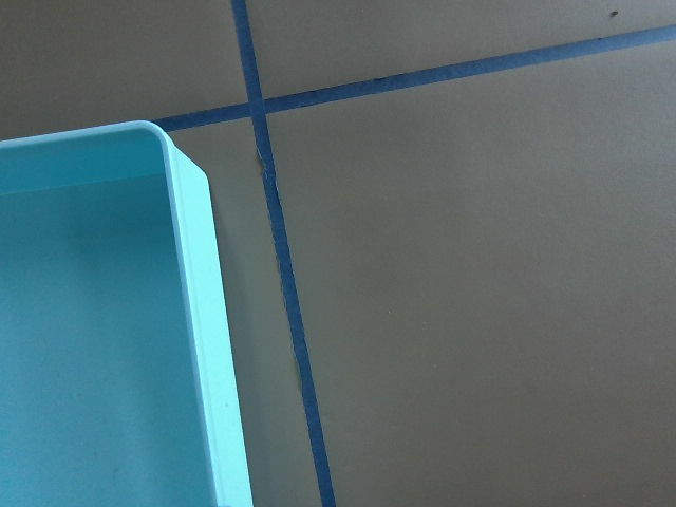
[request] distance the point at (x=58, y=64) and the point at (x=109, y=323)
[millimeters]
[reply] 190 millimetres
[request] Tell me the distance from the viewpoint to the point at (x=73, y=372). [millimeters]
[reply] 356 millimetres
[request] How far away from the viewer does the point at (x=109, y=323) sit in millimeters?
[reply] 355 millimetres
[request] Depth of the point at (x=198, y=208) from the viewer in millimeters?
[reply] 302 millimetres
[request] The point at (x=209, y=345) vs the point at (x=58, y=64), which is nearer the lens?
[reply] the point at (x=209, y=345)
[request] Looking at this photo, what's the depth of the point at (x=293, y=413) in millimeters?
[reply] 358 millimetres
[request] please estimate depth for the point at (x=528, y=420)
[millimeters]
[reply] 357 millimetres
